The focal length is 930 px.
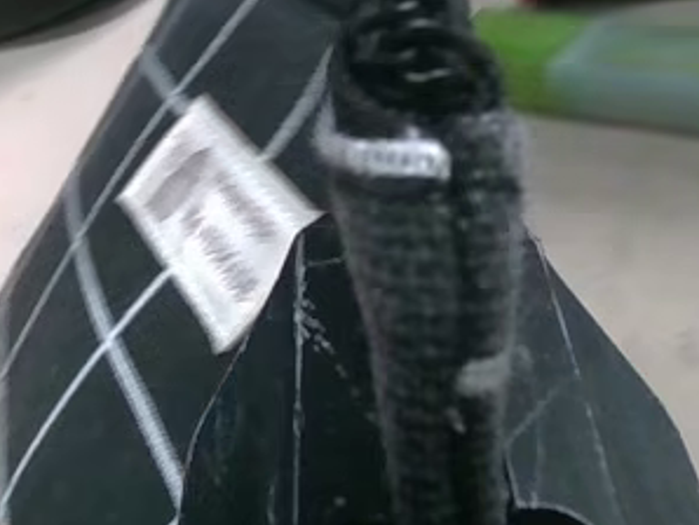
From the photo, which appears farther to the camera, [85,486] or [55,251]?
[55,251]

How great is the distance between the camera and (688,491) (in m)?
0.068

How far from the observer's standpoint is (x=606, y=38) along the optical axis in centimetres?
20.8

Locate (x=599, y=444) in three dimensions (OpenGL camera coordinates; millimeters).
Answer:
(17, -13, -67)

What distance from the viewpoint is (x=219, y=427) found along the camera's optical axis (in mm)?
71

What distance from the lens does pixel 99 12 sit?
41.9 cm

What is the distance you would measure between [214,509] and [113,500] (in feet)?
0.249

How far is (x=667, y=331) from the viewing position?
0.533 ft

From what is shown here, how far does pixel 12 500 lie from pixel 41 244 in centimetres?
6.8

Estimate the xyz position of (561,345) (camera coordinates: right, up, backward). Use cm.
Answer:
(1.6, -0.6, -7.3)

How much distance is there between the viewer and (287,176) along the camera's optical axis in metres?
0.131

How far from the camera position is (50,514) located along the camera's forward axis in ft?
0.485

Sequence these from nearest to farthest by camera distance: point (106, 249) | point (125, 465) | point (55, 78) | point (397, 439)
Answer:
point (397, 439)
point (125, 465)
point (106, 249)
point (55, 78)

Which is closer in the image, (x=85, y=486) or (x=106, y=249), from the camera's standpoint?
(x=85, y=486)

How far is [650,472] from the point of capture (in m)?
0.067

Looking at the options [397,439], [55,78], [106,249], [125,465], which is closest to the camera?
[397,439]

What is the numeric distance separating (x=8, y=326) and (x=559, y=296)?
0.157m

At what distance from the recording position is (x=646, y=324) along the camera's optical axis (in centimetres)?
16.6

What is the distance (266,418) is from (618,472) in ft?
0.080

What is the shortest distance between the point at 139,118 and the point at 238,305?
0.068 metres

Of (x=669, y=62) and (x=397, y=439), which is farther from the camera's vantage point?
(x=669, y=62)

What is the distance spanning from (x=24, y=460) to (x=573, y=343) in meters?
0.120

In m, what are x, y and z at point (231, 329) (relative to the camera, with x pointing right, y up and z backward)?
(-0.016, -0.009, -0.128)
